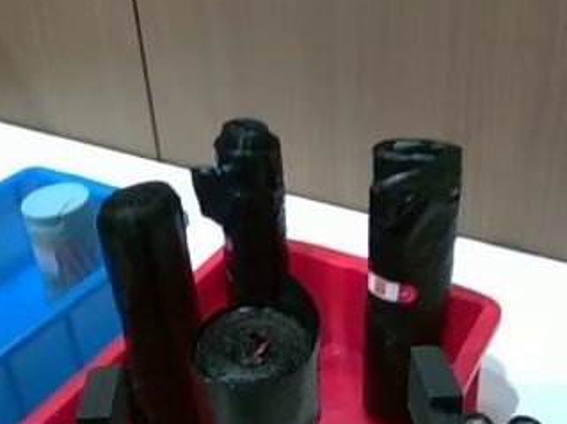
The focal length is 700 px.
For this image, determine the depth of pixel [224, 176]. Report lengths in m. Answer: 0.398 metres
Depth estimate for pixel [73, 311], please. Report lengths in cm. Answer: 42.5 centimetres
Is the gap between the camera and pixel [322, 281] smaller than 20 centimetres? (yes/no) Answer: no
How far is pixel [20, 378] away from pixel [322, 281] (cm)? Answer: 19.0 centimetres
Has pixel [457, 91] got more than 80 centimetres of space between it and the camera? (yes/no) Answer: no
